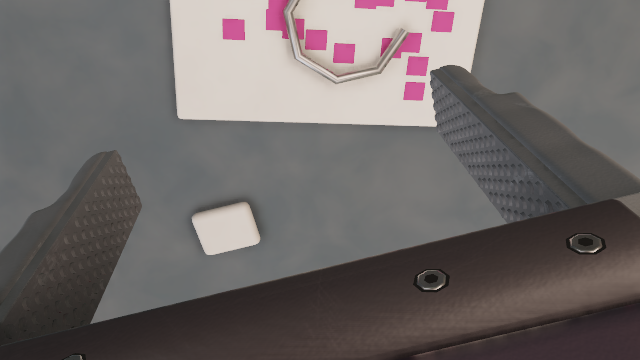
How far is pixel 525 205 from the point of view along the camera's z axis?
11.5 centimetres

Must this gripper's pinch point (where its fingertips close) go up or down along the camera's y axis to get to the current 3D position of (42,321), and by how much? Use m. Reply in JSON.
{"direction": "down", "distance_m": 0.046}

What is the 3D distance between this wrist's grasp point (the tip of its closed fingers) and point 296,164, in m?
0.20

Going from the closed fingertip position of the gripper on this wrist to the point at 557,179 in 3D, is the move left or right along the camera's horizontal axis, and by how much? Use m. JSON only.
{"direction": "right", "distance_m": 0.061}

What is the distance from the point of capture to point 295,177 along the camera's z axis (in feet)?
1.27

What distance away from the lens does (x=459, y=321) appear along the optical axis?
6.2 centimetres

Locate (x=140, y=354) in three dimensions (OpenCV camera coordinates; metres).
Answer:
(-0.024, 0.023, 0.069)

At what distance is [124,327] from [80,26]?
30.4 centimetres

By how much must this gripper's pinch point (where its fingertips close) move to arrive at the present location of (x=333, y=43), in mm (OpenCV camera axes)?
(23, -75, 154)

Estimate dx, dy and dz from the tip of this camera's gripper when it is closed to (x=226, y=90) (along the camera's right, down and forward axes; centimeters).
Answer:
(-4.8, -4.6, 16.3)

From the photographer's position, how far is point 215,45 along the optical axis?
13.12 inches

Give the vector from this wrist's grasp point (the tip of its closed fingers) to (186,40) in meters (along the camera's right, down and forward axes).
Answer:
(-0.071, -0.075, 0.146)

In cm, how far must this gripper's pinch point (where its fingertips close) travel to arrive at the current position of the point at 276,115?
17.7

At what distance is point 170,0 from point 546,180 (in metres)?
0.28

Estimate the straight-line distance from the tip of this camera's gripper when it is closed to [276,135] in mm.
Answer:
188

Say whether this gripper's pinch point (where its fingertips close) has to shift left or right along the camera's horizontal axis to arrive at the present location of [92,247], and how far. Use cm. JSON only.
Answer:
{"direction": "left", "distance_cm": 5.0}

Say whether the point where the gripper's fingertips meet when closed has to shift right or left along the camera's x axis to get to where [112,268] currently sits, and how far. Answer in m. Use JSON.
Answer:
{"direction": "left", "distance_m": 0.048}

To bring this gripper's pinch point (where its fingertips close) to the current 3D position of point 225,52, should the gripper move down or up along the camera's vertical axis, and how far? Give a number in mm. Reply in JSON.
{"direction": "up", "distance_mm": 68}

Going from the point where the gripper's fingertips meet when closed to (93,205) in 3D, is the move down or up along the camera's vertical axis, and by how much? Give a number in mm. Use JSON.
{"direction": "down", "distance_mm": 22}

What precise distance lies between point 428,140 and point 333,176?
0.07 m
